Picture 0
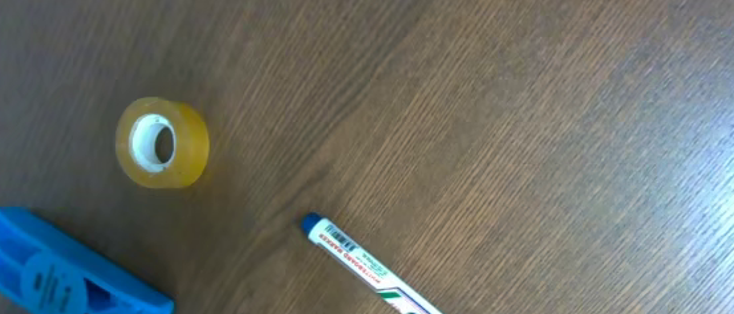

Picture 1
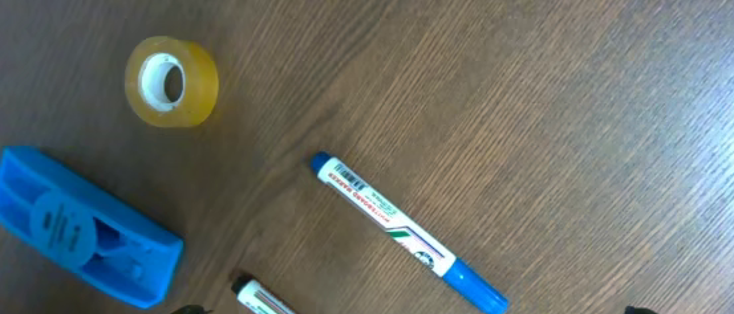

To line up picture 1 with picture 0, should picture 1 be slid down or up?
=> down
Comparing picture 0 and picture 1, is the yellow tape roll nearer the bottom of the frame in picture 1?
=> no
